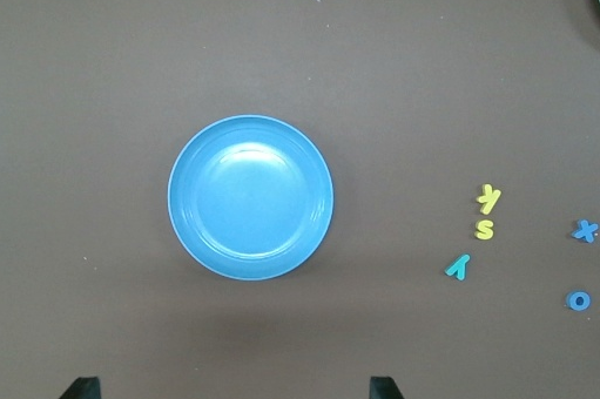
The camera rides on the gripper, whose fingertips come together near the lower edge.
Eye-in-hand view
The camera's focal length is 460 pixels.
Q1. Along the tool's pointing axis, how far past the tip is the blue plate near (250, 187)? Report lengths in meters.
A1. 0.399

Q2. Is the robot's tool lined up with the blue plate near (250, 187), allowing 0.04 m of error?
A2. No

